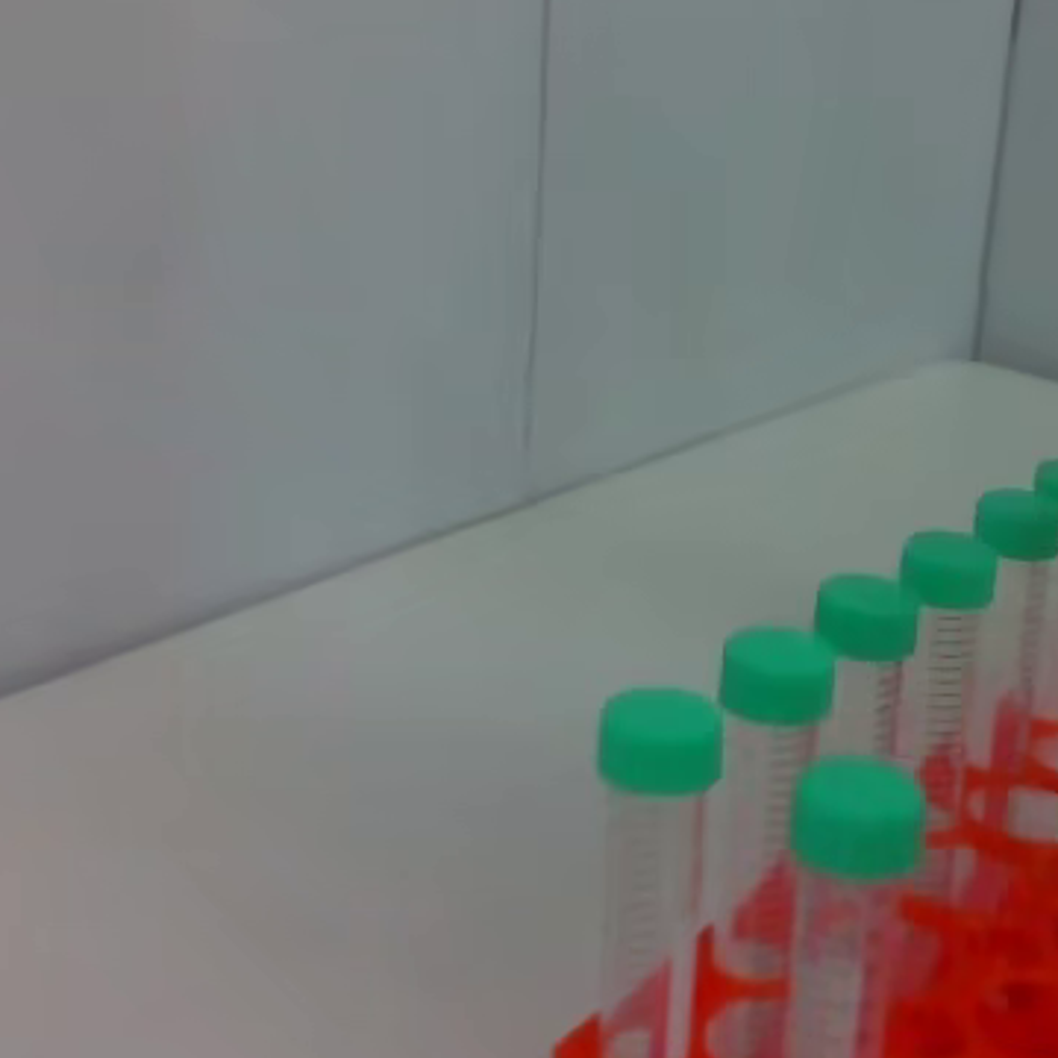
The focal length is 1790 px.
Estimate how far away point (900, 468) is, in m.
0.805
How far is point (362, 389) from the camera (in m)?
0.626
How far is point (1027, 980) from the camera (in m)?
0.352
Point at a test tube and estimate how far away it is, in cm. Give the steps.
Location: (859, 815)
Opposite edges: (795, 942), (901, 947)
Apparent span = sqrt((901 - 795)^2 + (947 - 942)^2) = 106 px
Real span ≈ 1.7 cm
Distance from the camera = focal length * real span / apparent span = 1790 * 1.7 / 106 = 28.7 cm
